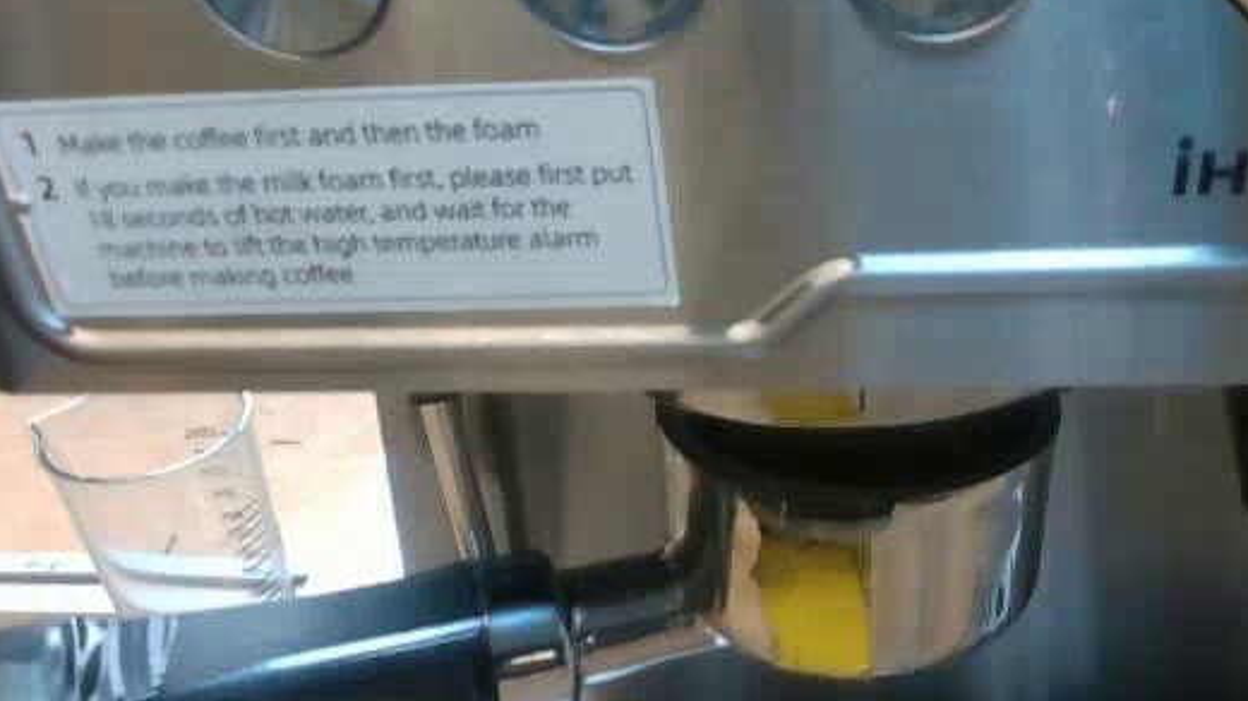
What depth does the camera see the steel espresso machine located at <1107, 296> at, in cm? It's 15 cm away.
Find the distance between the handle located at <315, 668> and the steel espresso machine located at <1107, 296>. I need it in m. Just about 0.12 m.
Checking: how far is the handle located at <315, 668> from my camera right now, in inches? I'd estimate 8 in.
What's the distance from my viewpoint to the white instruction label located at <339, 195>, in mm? The white instruction label located at <339, 195> sits about 152 mm away.
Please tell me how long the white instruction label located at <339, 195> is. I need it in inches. Estimated 3 in.
